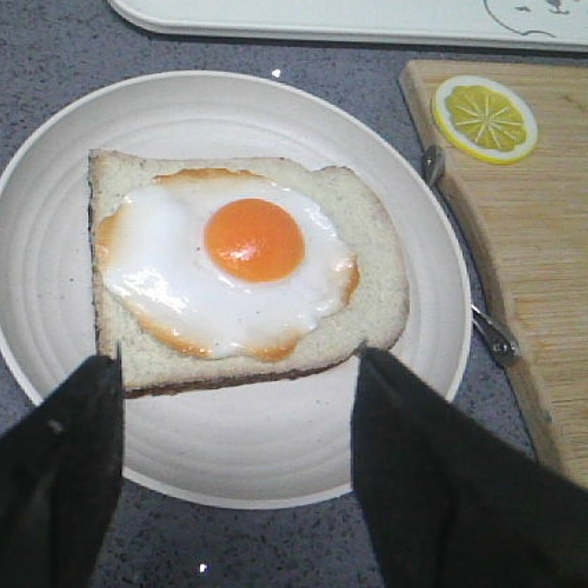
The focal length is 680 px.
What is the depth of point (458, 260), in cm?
29.3
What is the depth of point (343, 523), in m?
0.25
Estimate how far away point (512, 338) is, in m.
0.29
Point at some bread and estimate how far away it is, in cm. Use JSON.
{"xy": [370, 319], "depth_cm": 28.0}
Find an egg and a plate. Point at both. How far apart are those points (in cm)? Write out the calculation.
Egg: pixel (224, 260), depth ≈ 27.0 cm
Plate: pixel (267, 446), depth ≈ 25.4 cm
Difference in the image plane ≈ 7.1 cm
Depth difference = 27.0 - 25.4 = 1.6 cm
Straight-line distance = sqrt(difference in the image plane^2 + depth difference^2) = sqrt(7.1^2 + 1.6^2) = 7.3 cm
